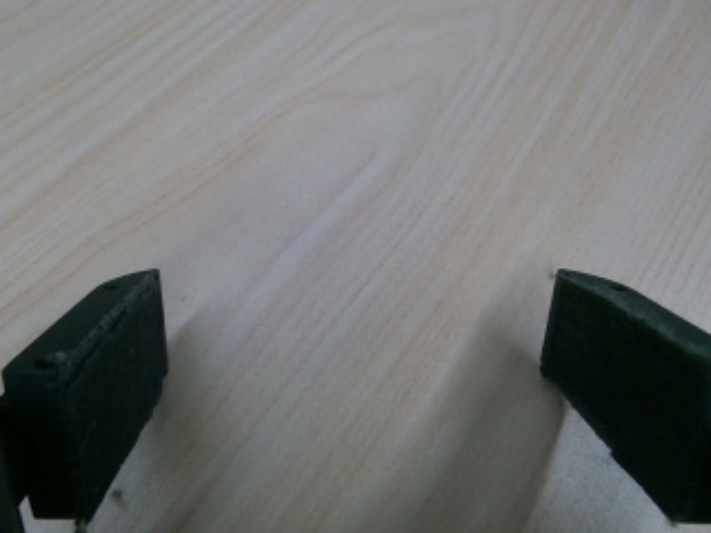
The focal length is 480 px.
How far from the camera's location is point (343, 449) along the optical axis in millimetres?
96

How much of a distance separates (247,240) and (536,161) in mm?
78

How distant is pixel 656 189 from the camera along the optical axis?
0.424 ft

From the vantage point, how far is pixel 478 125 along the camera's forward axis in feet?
0.441

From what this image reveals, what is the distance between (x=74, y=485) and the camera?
0.060 metres

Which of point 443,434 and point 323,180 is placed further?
point 323,180

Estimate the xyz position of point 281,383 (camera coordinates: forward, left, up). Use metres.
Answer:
(0.101, 0.016, -0.025)

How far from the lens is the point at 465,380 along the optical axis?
4.10 inches

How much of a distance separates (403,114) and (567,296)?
71 mm

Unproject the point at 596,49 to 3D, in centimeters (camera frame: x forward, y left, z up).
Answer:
(15.1, -7.2, 6.5)

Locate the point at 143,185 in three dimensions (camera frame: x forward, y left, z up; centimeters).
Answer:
(11.9, 5.4, 2.1)

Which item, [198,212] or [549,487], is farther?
[198,212]

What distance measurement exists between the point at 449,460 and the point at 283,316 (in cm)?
4.5

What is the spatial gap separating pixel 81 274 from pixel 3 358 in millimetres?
24

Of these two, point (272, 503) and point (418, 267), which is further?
point (418, 267)

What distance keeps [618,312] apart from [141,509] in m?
0.091

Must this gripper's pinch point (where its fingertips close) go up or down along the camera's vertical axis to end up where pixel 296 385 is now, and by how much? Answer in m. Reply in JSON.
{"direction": "down", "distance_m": 0.017}

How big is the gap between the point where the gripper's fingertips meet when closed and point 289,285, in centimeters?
1.5

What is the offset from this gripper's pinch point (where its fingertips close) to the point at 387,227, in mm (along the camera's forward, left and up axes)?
(5, -8, 17)

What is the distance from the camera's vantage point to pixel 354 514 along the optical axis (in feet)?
0.300

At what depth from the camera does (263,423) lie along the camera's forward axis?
97 millimetres

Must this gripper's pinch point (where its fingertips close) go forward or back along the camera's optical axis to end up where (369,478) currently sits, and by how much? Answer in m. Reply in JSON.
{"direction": "back", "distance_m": 0.020}

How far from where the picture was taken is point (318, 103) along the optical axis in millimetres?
134

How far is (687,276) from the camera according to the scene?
11.9cm
